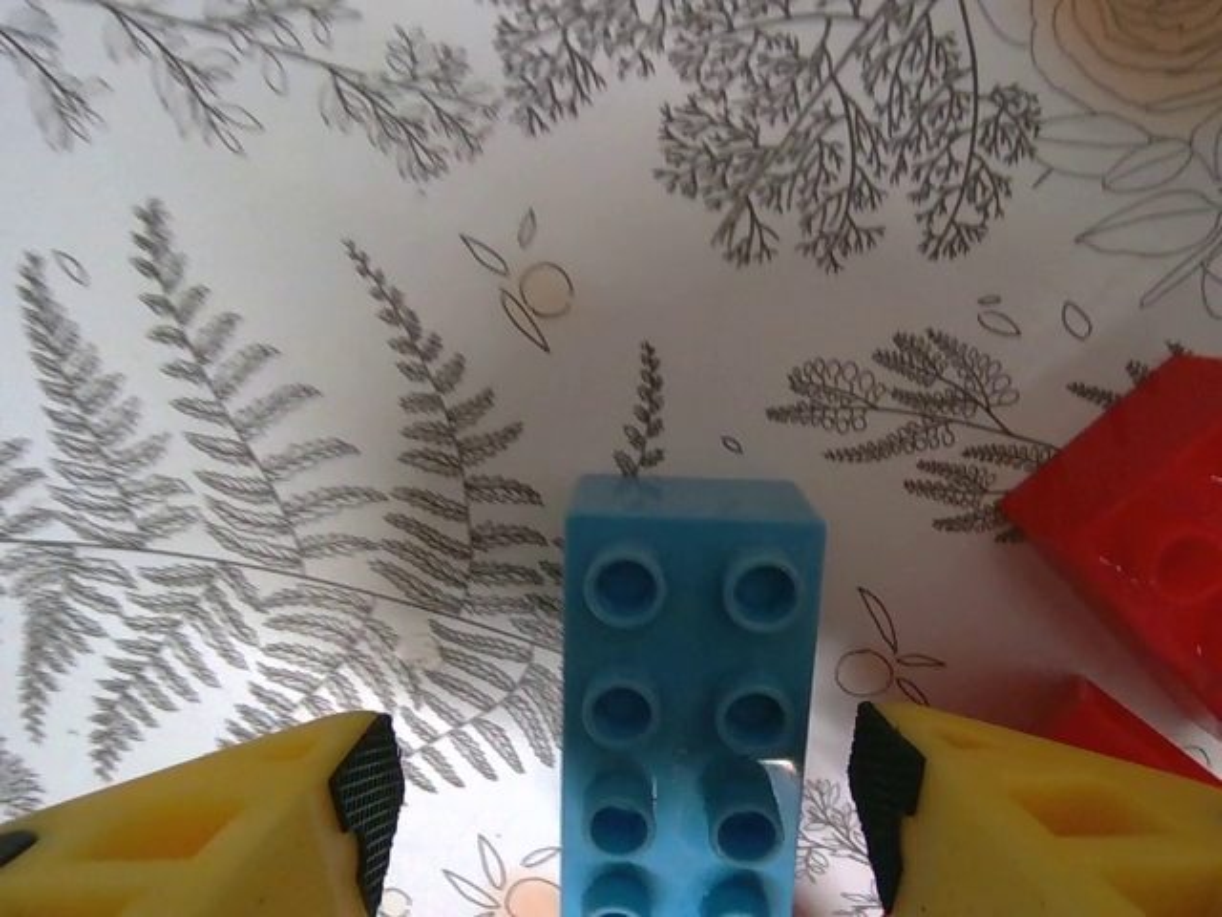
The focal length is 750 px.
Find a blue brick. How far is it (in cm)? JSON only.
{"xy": [692, 688], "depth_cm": 9.2}
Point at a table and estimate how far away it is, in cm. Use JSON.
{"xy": [287, 287], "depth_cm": 10.4}
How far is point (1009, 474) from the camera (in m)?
0.105
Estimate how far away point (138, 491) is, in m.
0.112
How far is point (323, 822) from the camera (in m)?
0.072
